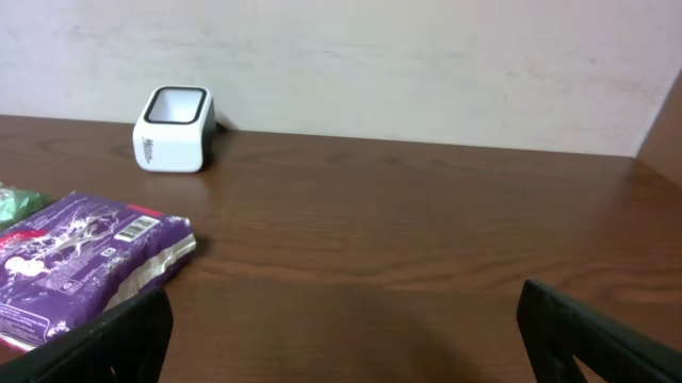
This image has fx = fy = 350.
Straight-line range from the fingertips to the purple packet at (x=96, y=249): 240 mm.
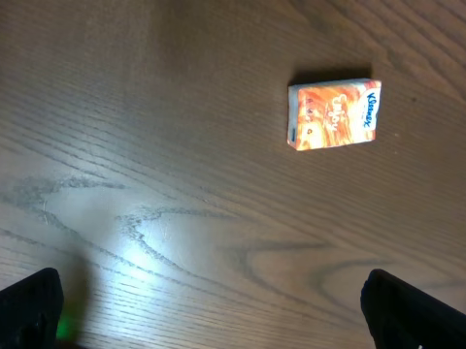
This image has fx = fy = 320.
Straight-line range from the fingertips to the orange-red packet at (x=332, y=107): 211 mm.
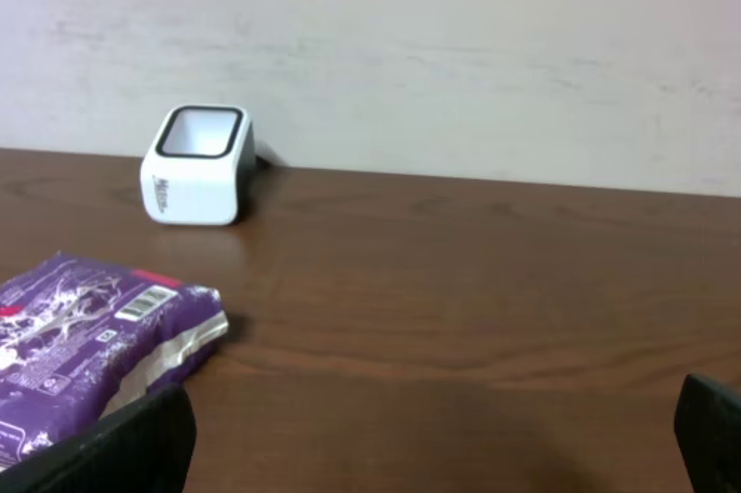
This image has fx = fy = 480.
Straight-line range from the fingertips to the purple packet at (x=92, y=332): 239 mm.
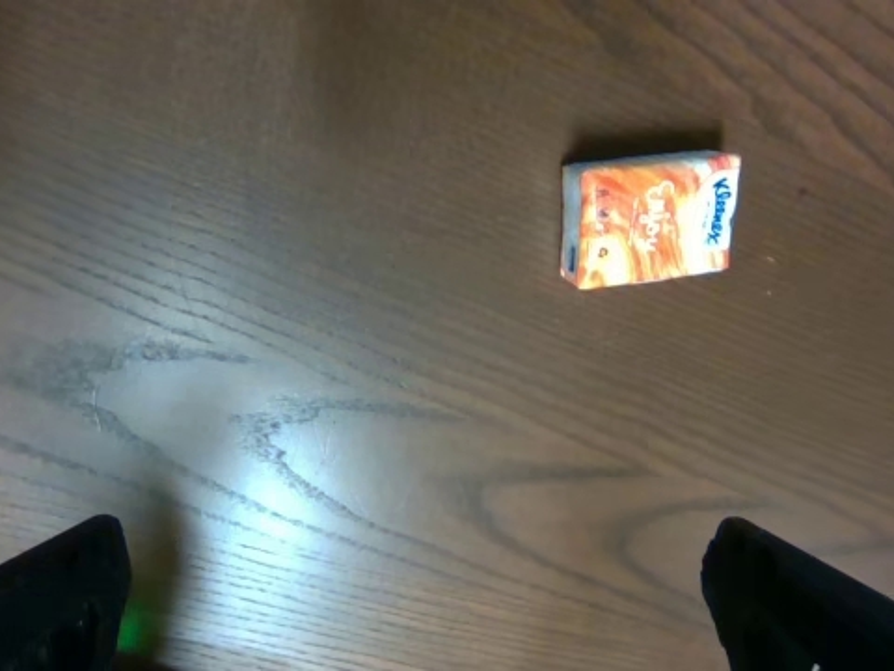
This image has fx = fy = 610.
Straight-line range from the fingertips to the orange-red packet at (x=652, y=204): 212 mm.
